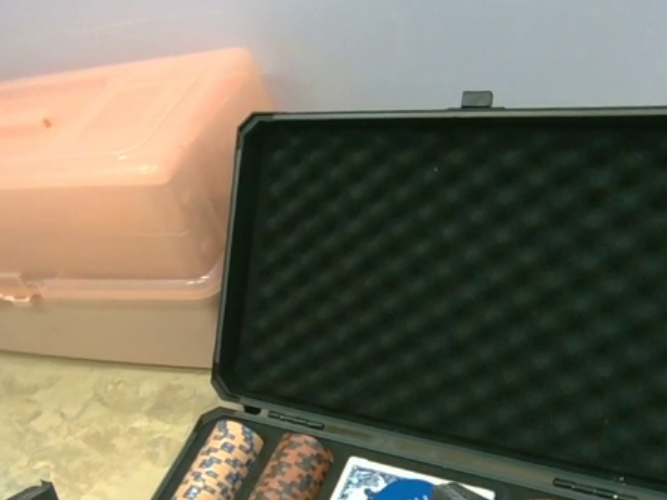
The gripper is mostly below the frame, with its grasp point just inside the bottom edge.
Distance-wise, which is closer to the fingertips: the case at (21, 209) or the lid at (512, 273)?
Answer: the lid
